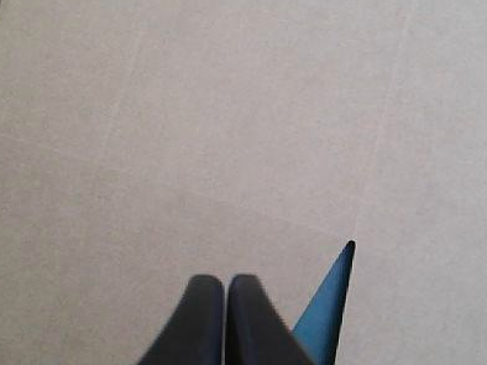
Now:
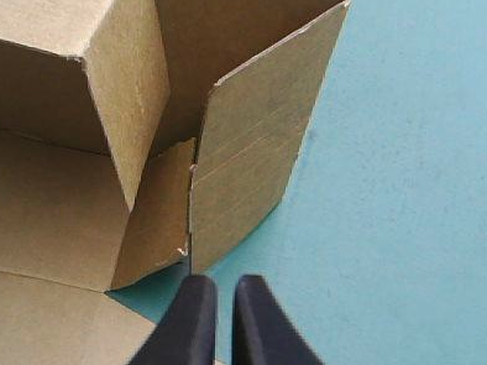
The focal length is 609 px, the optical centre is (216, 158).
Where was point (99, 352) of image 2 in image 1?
[228, 110]
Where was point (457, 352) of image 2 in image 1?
out of view
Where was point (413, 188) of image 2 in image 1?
out of view
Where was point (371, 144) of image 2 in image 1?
out of view
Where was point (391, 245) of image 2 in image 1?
out of view
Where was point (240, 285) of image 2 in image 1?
on the gripper
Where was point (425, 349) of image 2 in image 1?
out of view
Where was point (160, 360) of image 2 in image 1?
on the gripper
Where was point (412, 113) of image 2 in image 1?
out of view
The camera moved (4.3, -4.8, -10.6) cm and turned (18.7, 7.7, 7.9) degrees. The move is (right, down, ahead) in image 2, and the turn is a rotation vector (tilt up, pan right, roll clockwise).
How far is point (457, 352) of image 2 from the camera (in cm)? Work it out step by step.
Same point in image 1: out of view, so can't triangulate
Depth by eye ≈ 39.7 cm
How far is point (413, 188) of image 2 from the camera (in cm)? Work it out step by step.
Same point in image 1: out of view, so can't triangulate
Depth by eye ≈ 45.4 cm
